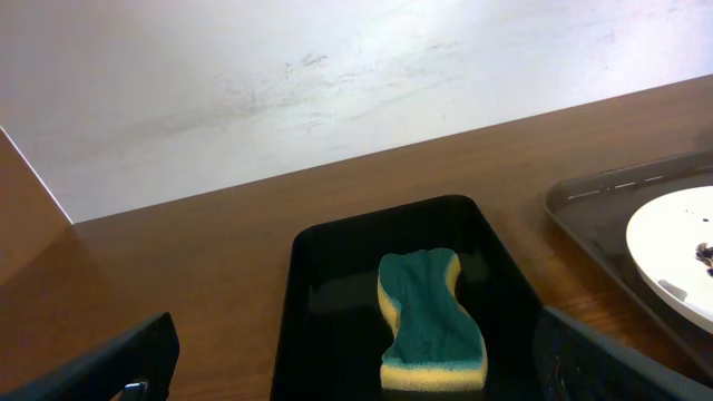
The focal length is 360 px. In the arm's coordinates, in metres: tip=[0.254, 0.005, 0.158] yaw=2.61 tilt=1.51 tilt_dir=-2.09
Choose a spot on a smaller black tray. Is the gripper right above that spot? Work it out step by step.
Smaller black tray: at (334, 300)
Spot straight below the gripper: below the image
Offset right in the image ≈ -0.059 m
Offset up in the image ≈ 0.188 m
Image right, in the arm's axes = (cos(yaw), sin(yaw)) = (cos(2.61), sin(2.61)) = (-0.862, 0.507)
Image up, in the arm's axes = (-sin(yaw), cos(yaw)) = (-0.507, -0.862)
Move = offset right × image right + offset up × image up = -0.059 × (-0.862, 0.507) + 0.188 × (-0.507, -0.862) = (-0.044, -0.192) m
Target = tip + move = (0.254, 0.005) + (-0.044, -0.192) = (0.210, -0.187) m
Length of the move = √((-0.044)² + (-0.192)²) = 0.197 m
Lined up (within 0.02 m)? 0.197 ≥ 0.02, so no
